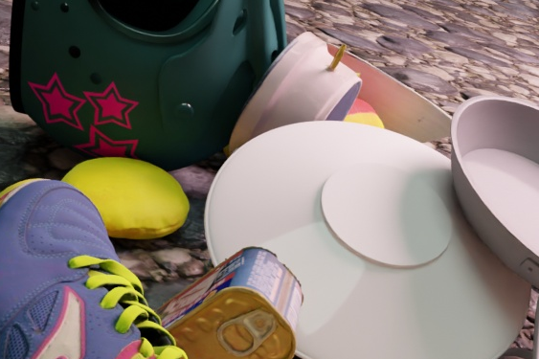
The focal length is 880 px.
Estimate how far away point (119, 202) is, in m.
0.639
